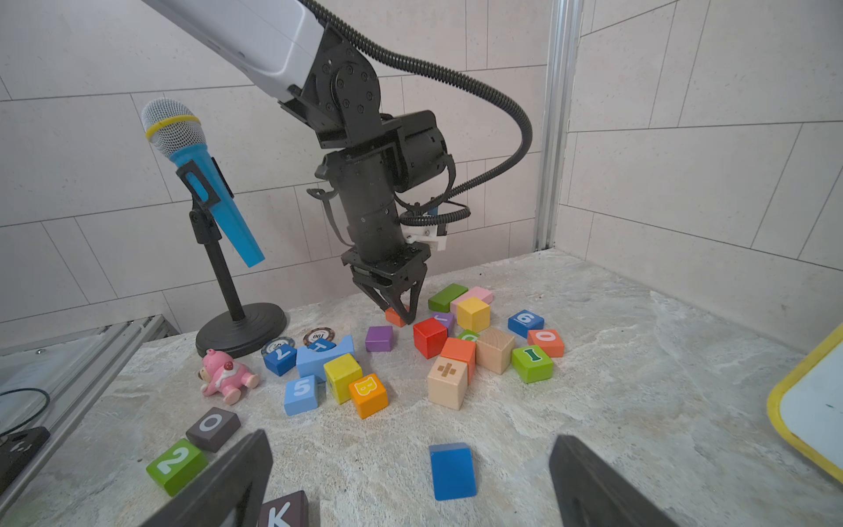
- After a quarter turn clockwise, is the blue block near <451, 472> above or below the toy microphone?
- Below
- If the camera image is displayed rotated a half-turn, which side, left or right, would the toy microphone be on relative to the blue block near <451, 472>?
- Right
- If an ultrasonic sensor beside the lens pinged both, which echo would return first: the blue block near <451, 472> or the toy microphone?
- The blue block
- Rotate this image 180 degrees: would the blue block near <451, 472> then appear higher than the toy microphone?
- Yes
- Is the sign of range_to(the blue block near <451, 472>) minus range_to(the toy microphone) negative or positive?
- Negative
